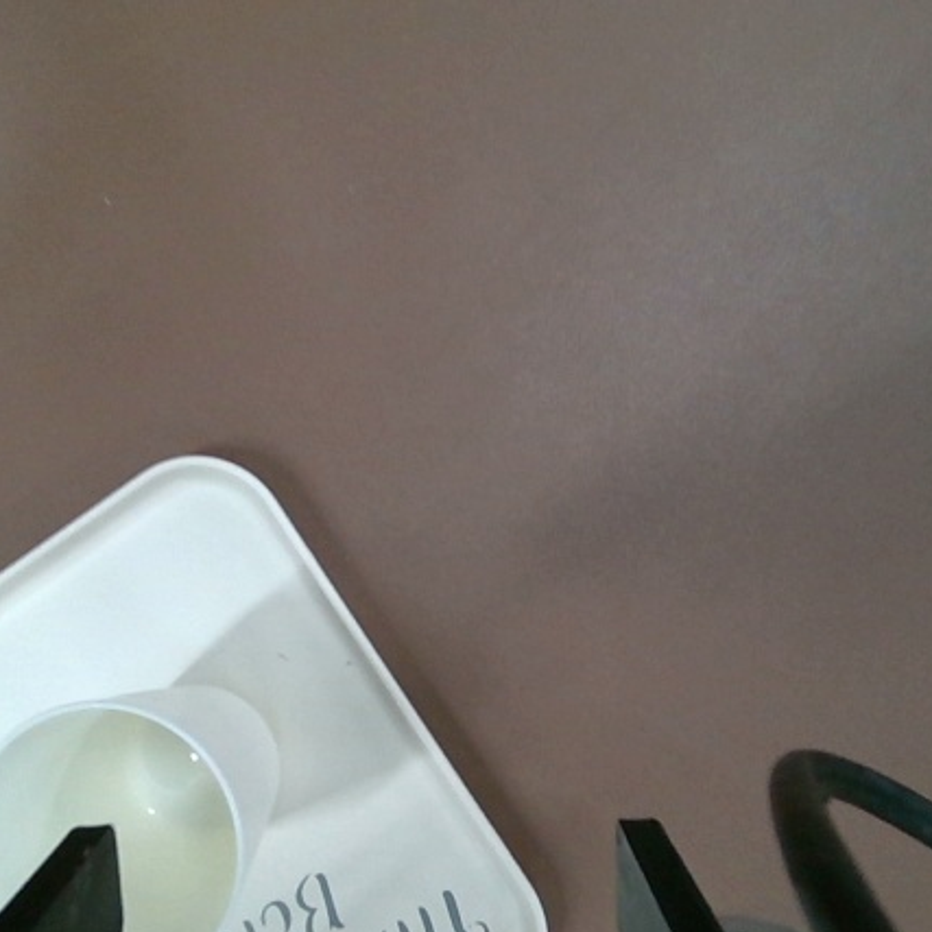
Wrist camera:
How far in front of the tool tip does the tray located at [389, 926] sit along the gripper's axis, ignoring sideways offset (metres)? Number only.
0.118

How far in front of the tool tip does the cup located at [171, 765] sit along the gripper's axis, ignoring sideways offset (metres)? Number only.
0.127

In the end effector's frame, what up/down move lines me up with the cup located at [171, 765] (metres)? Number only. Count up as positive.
-0.038

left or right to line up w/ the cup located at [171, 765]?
left

